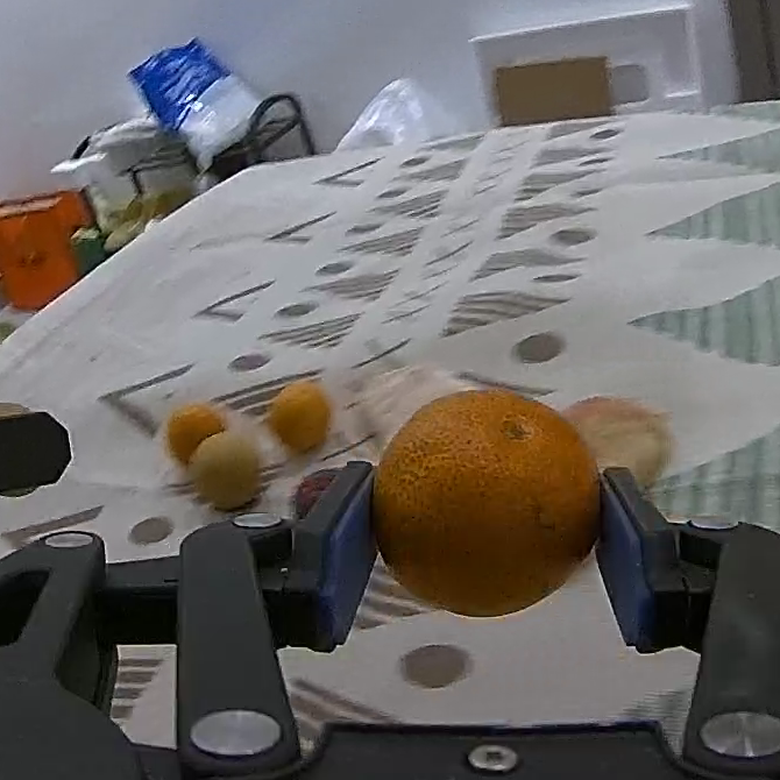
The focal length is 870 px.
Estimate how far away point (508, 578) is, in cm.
12.2
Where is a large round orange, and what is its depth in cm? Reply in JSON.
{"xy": [483, 496], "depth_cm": 12.2}
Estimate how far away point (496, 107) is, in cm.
182.1
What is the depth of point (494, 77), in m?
1.797
